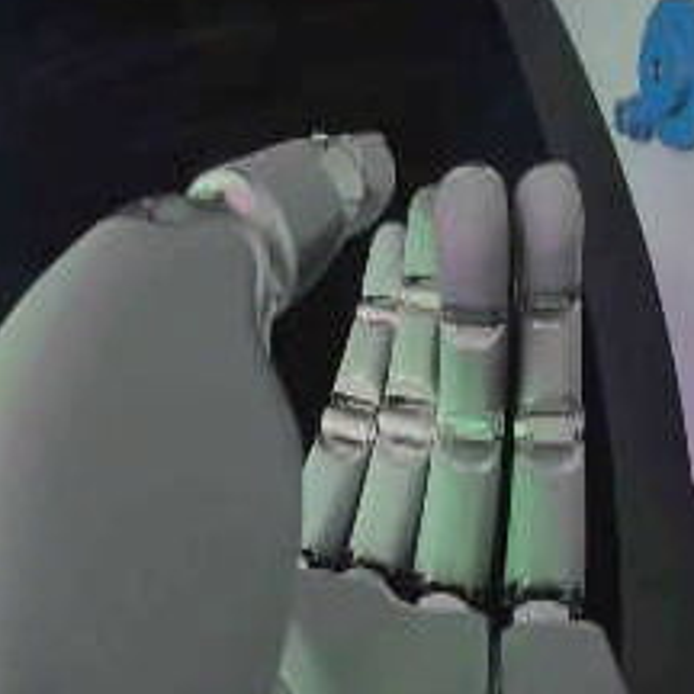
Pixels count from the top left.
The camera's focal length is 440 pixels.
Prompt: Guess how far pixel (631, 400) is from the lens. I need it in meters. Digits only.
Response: 0.285

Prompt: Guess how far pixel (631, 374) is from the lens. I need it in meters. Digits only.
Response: 0.284

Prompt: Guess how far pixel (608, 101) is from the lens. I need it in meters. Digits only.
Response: 0.254

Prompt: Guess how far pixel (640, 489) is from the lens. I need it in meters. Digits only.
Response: 0.269

